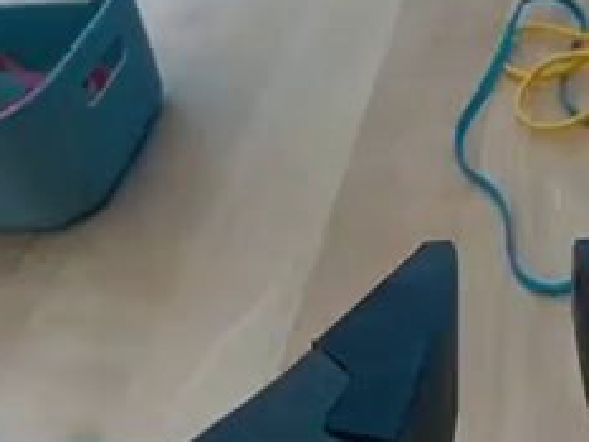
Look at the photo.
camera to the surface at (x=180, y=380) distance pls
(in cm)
25.8 centimeters, roughly.
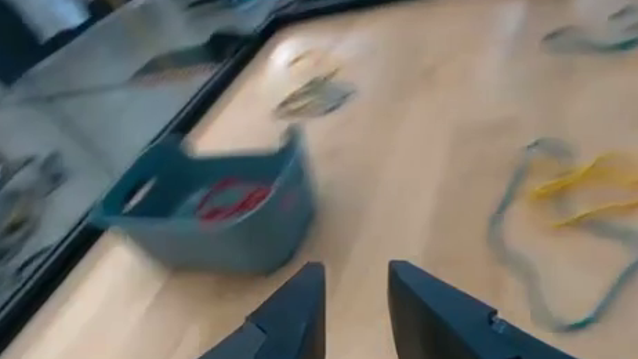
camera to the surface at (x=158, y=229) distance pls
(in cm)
28.9 centimeters, roughly.
